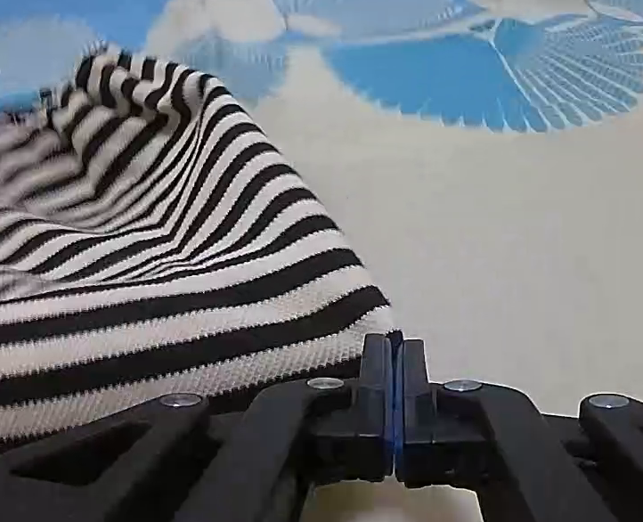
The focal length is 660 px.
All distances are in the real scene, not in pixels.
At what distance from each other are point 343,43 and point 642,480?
0.47 metres

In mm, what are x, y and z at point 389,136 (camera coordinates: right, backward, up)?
(41, -391, 75)

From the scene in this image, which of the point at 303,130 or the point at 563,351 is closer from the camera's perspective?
the point at 563,351

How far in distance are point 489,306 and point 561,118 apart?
0.18m

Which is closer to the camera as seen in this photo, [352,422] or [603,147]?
[352,422]

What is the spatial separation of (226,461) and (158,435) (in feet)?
0.04

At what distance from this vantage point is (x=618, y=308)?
10.89 inches

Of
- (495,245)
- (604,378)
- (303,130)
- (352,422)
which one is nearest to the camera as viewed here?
(352,422)

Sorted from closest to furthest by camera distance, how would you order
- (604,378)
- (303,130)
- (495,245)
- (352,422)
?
(352,422) < (604,378) < (495,245) < (303,130)

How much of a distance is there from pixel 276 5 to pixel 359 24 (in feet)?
0.29

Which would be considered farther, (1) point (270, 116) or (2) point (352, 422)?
(1) point (270, 116)

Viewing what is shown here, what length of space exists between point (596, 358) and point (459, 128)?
0.19m

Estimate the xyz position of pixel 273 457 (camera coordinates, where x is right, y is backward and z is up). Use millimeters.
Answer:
(-6, -78, -24)

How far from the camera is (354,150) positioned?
37.8 cm

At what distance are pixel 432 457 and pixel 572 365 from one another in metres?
0.18

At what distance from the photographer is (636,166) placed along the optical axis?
14.14 inches

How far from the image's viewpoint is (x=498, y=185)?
349 millimetres

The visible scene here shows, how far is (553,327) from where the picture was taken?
0.893ft

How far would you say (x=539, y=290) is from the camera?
28.9cm

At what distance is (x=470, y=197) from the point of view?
0.34m

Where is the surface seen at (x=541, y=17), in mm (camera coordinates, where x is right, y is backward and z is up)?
(192, -529, 214)

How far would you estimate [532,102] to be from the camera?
415mm

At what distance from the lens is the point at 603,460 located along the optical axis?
78 mm
